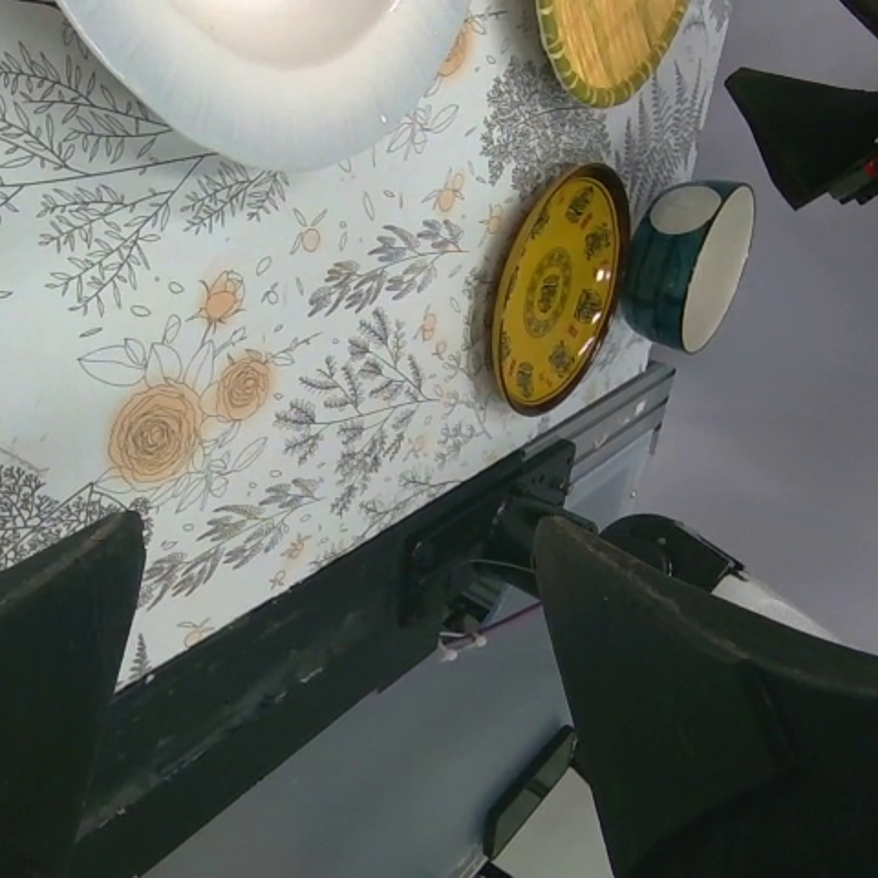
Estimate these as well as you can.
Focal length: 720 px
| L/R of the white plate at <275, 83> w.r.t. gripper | left |
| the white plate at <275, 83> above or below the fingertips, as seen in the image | above |
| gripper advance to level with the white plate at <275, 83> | 5.3 inches |
